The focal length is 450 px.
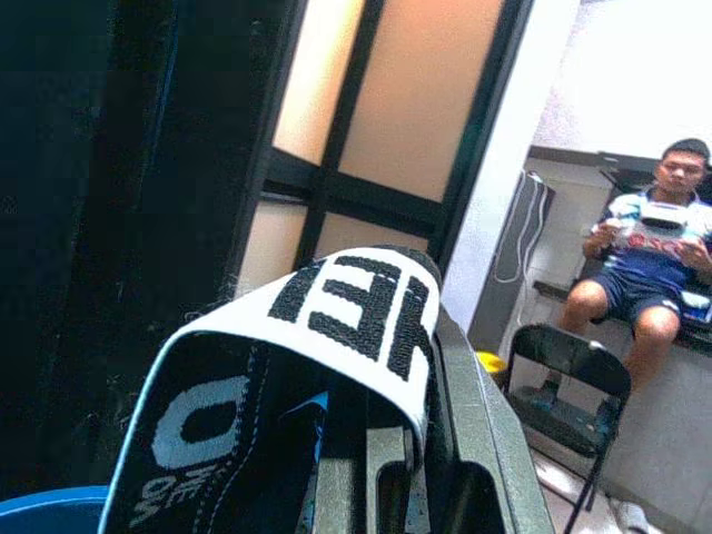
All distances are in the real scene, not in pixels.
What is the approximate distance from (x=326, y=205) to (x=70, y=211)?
601mm

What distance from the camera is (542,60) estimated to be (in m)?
1.102

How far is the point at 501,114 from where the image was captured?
1066 mm

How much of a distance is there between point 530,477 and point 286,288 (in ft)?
0.147

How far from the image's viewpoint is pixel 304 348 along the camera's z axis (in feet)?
0.201

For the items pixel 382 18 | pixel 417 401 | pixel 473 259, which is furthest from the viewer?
pixel 473 259

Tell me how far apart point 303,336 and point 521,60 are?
1167mm

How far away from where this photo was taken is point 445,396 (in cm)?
7.2

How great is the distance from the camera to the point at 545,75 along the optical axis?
1128 millimetres

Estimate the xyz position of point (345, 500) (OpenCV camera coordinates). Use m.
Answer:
(-0.002, 0.032, 0.061)

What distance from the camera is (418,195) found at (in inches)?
40.01

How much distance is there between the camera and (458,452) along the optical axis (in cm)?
6.5

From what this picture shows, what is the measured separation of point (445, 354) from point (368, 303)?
0.019 metres

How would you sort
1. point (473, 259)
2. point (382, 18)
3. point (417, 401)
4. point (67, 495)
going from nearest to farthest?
point (417, 401) → point (67, 495) → point (382, 18) → point (473, 259)

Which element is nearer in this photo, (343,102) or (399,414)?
(399,414)

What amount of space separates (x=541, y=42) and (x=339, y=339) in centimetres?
122.8

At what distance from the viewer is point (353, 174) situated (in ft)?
3.070

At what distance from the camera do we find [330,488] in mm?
62

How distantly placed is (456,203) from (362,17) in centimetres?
44.7

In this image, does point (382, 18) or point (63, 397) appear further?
point (382, 18)

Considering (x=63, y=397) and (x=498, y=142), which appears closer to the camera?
(x=63, y=397)

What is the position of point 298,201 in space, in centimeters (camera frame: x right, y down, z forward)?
(-11.7, -11.7, 89.2)

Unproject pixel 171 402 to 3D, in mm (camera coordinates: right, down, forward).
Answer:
(-29, 22, 71)
